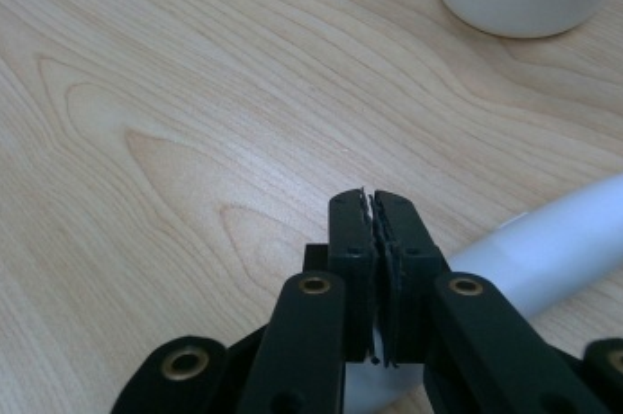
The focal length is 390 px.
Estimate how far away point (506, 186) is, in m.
0.132
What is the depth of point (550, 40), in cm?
15.6
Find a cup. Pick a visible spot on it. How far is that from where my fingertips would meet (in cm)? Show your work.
Where the fingertips would meet: pixel (365, 220), depth ≈ 11.2 cm
Cup: pixel (514, 9), depth ≈ 14.4 cm
Forward = object depth - fingertip depth = 14.4 - 11.2 = 3.2 cm
Right of the fingertips ≈ 5.8 cm
Down from the fingertips ≈ -7.6 cm
Total distance = √(forward² + right² + down²) = √(3.2² + 5.8² + (-7.6)²) = 10.1 cm
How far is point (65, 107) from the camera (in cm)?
16.6
